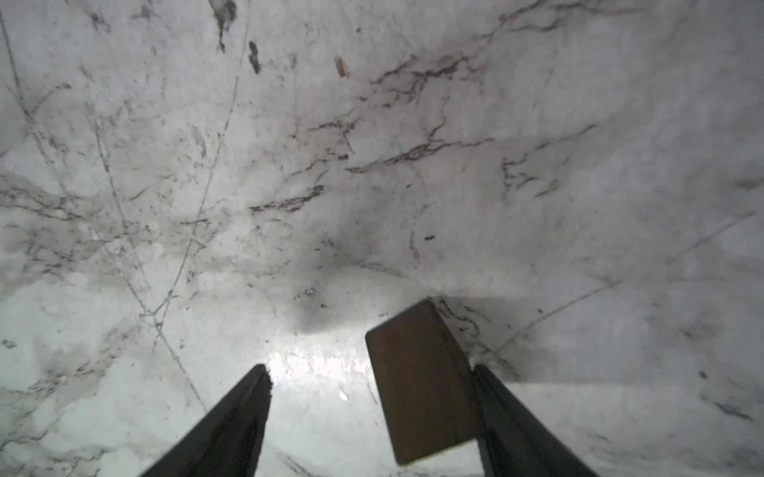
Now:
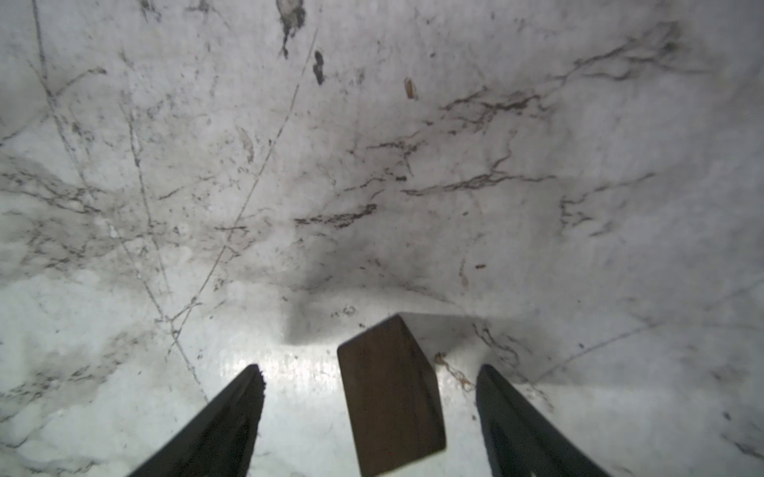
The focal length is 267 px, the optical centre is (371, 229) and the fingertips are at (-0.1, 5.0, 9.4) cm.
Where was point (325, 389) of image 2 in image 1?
[297, 371]
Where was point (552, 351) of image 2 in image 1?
[510, 318]
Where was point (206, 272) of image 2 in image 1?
[178, 265]
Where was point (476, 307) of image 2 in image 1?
[430, 279]
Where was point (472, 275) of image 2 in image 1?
[423, 247]
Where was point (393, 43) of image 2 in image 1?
[320, 23]
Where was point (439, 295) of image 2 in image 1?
[393, 270]
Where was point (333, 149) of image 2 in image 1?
[277, 135]
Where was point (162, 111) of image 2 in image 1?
[121, 117]
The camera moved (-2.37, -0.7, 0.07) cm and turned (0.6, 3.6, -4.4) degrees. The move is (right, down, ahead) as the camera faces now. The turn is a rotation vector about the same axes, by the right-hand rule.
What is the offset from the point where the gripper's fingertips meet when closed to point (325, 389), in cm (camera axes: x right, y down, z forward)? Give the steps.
Match in image 1: (297, 371)
Lens distortion: small
With the camera's turn undone = (297, 371) rotated by (-0.6, -3.6, 4.4) degrees = (267, 371)
Parallax in x = 267 - 325 = -58 px
Pixels from centre = 267 - 371 = -104 px
Depth = (focal length × move right - pixels from centre × move ahead) / parallax = (267 × (-2.37) - (-104) × 0.07) / (-58) = (-632.79 - (-7.28)) / (-58) = -625.51 / (-58) = 10.8 cm
Right of the camera ≈ -1.9 cm
Down from the camera ≈ 6.1 cm
From the fingertips = (right, down, depth) - fingertips = (-1.9, 6.1, 10.8) - (-0.1, 5.0, 9.4) = (-1.8, 1.1, 1.4) cm
If I closed now, would that point be between the fingertips? maybe
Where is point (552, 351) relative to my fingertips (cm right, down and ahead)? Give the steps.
Match in image 1: (510, 318)
Lens distortion: small
With the camera's turn undone = (510, 318) rotated by (-0.6, -3.6, 4.4) degrees = (483, 328)
Parallax in x = 483 - 552 = -69 px
Pixels from centre = 483 - 371 = 112 px
Depth = (focal length × move right - pixels from centre × move ahead) / parallax = (267 × (-2.37) - 112 × 0.07) / (-69) = (-632.79 - 7.84) / (-69) = -640.63 / (-69) = 9.3 cm
Right of the camera ≈ 6.3 cm
Down from the camera ≈ 4.0 cm
From the fingertips = (right, down, depth) - fingertips = (6.3, 4.0, 9.3) - (-0.1, 5.0, 9.4) = (6.4, -1.0, -0.1) cm
If I closed now, would that point be between the fingertips? no
